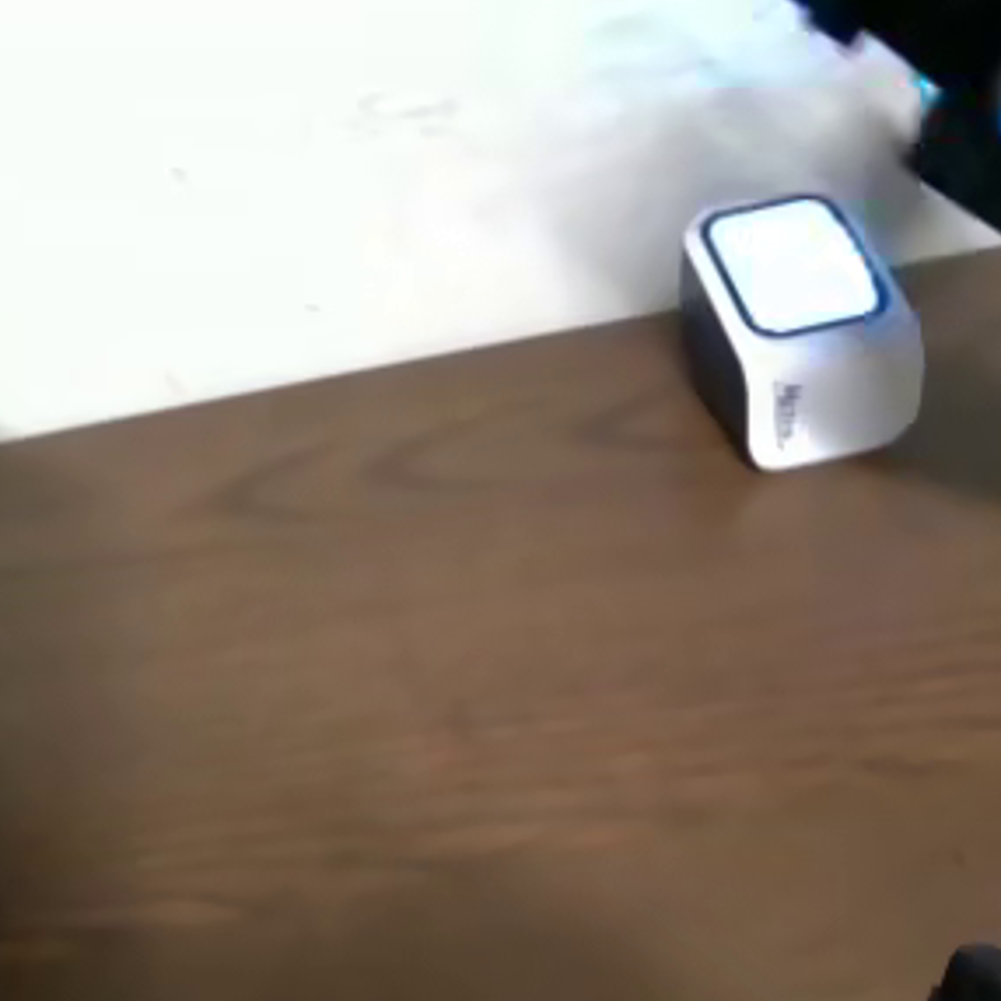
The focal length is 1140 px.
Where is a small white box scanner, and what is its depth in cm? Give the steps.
Position in the image: (799, 320)
Opposite edges: (776, 201), (823, 459)
Apparent span = sqrt((823 - 776)^2 + (459 - 201)^2) = 262 px
Real span ≈ 13.3 cm
Depth = focal length * real span / apparent span = 1140 * 13.3 / 262 = 57.9 cm
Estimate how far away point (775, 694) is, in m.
0.463
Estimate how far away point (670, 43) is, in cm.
57.9
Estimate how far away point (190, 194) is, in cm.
59.9
